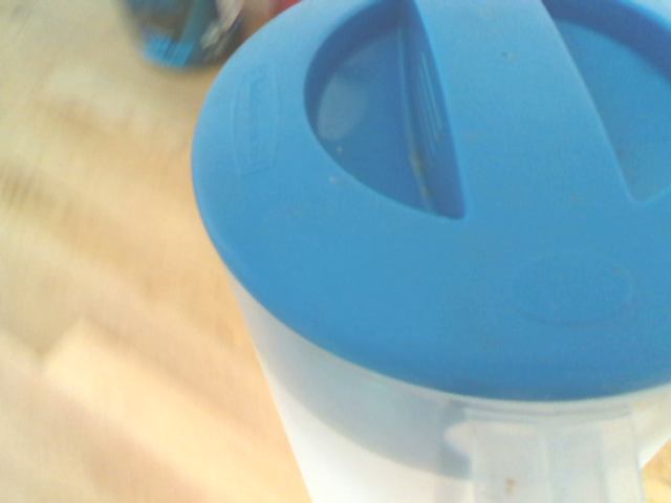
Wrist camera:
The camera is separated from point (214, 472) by 20.1 in.
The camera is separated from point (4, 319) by 22.9 in.
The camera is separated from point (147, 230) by 24.5 in.
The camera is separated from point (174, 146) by 26.4 in.
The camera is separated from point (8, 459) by 20.4 in.
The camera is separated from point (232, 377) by 21.7 in.
